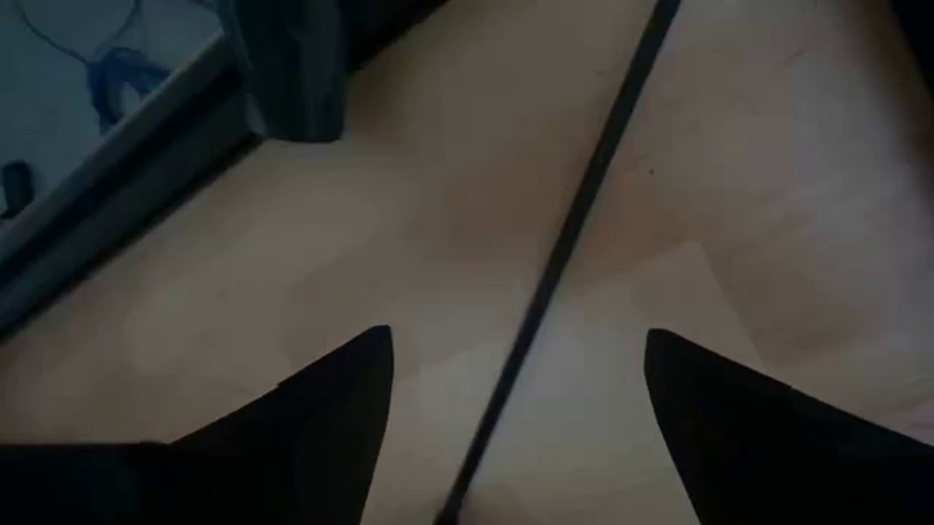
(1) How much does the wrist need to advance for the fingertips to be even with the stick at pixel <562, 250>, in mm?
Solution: roughly 29 millimeters
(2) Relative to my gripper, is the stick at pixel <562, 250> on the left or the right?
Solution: right
